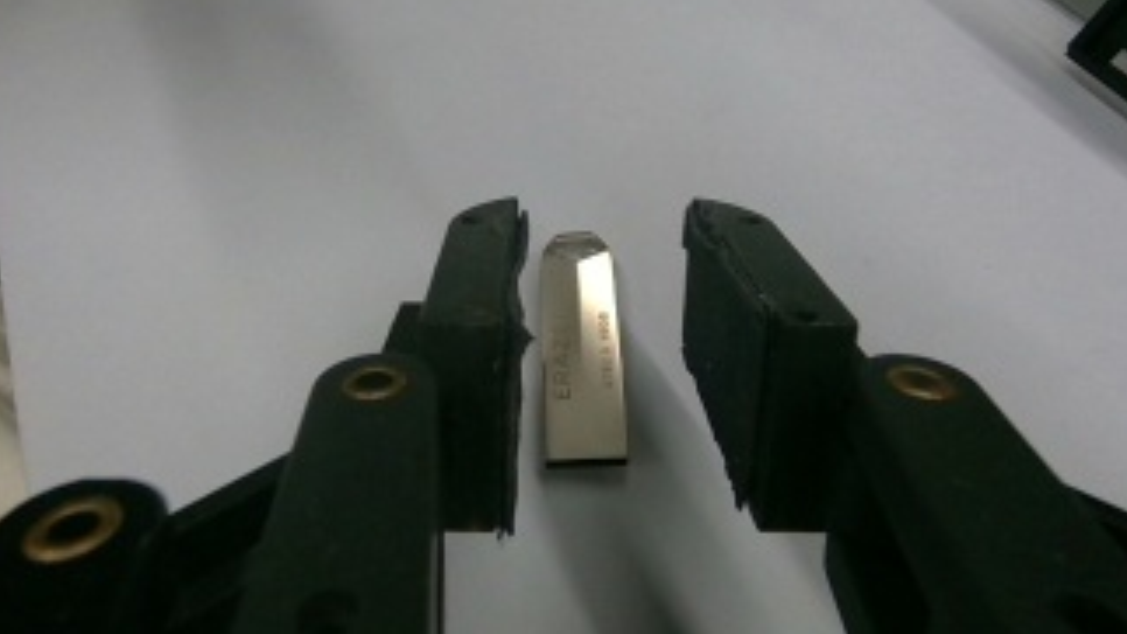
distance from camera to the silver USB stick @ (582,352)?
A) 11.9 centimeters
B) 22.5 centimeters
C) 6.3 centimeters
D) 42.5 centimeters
A)
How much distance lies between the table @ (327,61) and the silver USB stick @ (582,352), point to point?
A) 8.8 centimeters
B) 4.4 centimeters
A)
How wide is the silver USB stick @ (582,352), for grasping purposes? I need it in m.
0.012 meters
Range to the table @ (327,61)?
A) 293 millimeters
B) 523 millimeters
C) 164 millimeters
C)
